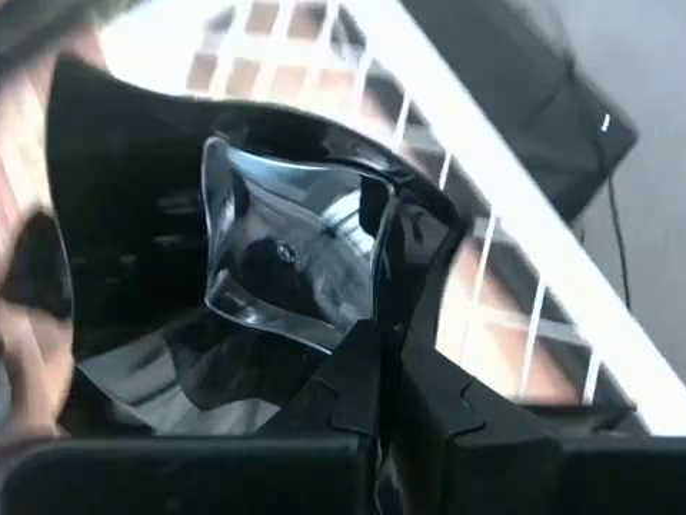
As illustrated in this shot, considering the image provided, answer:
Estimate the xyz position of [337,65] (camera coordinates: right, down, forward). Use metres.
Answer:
(-0.003, -0.098, 0.236)

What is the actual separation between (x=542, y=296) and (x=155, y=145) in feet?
0.523

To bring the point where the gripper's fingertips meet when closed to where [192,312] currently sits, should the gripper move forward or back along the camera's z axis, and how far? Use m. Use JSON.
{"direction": "forward", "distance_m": 0.031}

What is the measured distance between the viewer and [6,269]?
0.380m

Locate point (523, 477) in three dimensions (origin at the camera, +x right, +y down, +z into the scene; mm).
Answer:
(16, 20, 42)

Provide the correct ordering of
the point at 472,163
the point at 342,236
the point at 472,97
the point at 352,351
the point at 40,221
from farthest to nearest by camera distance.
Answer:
the point at 472,97 → the point at 40,221 → the point at 472,163 → the point at 342,236 → the point at 352,351

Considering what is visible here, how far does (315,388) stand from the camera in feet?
0.234

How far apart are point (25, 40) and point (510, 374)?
1.828ft

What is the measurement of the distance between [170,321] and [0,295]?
0.334 m

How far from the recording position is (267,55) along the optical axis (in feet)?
0.801

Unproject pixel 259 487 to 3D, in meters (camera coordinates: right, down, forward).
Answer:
(-0.007, 0.018, 0.036)

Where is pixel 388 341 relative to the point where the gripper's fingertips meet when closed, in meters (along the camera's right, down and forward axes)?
(0.000, -0.002, -0.016)

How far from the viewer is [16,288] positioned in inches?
14.88

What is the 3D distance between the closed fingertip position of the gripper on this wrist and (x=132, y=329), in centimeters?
7.9

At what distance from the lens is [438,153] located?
218mm

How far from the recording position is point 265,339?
133 millimetres

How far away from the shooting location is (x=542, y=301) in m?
0.196

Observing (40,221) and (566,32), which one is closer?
(40,221)

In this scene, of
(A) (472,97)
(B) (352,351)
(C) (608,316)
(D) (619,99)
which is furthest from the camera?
(D) (619,99)

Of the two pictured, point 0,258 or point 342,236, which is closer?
point 342,236

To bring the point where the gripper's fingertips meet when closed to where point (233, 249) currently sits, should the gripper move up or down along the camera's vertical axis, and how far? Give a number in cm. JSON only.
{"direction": "up", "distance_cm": 2.1}

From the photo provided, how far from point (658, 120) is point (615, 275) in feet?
1.350

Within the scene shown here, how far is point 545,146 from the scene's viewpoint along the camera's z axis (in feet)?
2.333

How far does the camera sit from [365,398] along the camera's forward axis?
0.225 ft

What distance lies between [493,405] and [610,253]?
4.041 ft

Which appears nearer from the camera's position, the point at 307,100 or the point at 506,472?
the point at 506,472

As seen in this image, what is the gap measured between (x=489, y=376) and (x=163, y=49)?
239 mm
